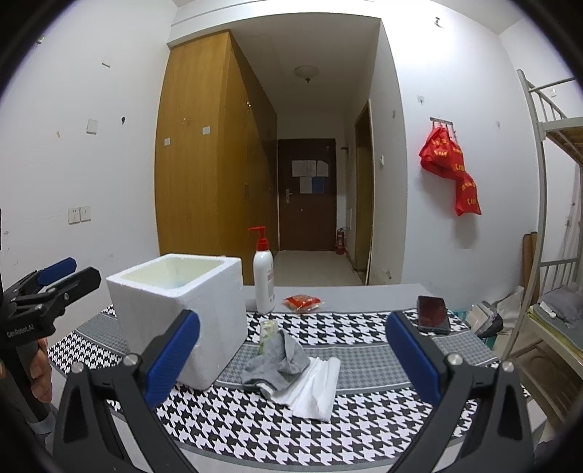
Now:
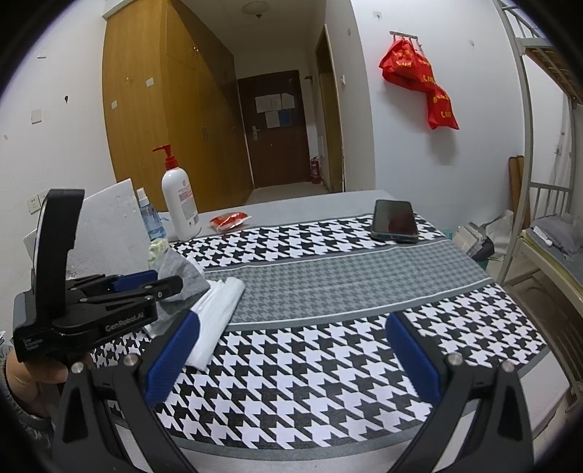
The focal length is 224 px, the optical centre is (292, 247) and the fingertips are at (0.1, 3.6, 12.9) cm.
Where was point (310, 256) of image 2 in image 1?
[379, 342]
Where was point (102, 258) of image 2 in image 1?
[218, 327]
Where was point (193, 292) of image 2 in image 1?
[304, 366]
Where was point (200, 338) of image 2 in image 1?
[320, 399]
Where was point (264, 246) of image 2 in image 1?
[341, 331]
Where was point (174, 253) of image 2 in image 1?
[289, 336]
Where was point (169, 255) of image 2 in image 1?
[287, 338]
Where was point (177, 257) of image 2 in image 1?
[291, 339]
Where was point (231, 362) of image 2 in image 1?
[345, 415]
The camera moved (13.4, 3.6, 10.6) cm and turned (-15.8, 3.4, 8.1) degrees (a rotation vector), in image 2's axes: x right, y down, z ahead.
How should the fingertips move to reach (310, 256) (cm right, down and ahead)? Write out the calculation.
In image 1: (379, 342)
Lens distortion: too large to triangulate
Estimated depth ≈ 31.3 cm
Right of the camera = (x - centre x) · depth / focal length = (310 - 292) · 31.3 / 224 = 2.5 cm
Down from the camera = (y - centre y) · depth / focal length = (256 - 247) · 31.3 / 224 = 1.3 cm
From the fingertips = (right, down, depth) - fingertips = (2.5, 1.3, 31.3) - (0.1, 3.6, 12.9) = (2.4, -2.3, 18.4) cm
Is that point where the fingertips would close? no
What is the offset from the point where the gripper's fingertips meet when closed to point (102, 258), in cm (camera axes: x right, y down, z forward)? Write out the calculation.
In image 1: (218, 327)
Lens distortion: too large to triangulate
Estimated depth ≈ 21.6 cm
Right of the camera ≈ -25.1 cm
Down from the camera ≈ 1.4 cm
From the fingertips = (right, down, depth) - fingertips = (-25.1, 1.4, 21.6) - (0.1, 3.6, 12.9) = (-25.2, -2.2, 8.7) cm
Is that point where the fingertips would close? no
